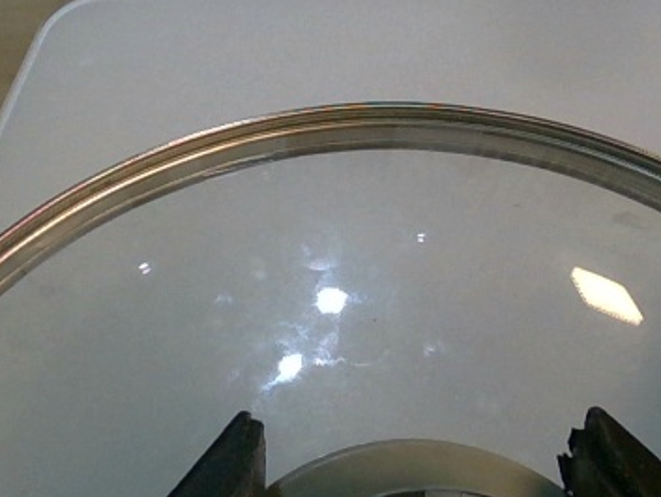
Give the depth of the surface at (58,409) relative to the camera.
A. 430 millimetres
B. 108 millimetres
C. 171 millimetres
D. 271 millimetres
C
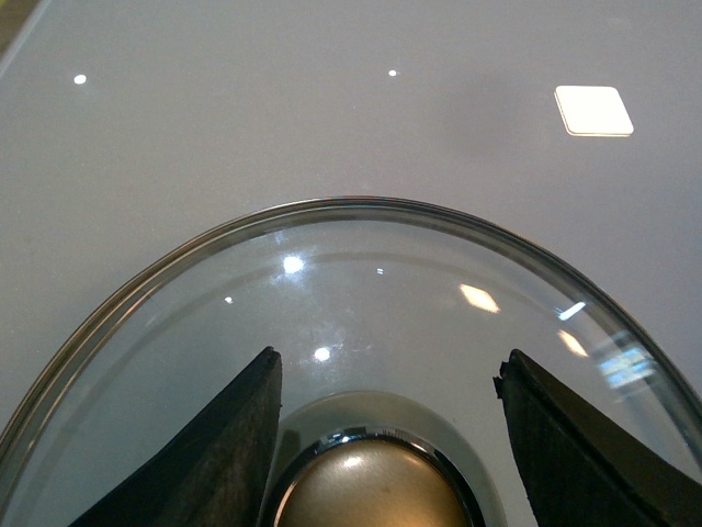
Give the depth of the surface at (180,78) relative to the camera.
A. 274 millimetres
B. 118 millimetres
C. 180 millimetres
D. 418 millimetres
A
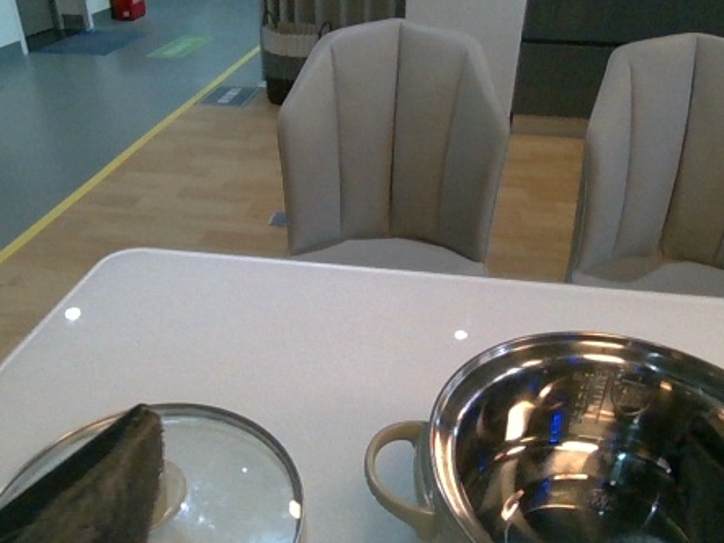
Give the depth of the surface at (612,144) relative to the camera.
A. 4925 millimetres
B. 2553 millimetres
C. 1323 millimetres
C
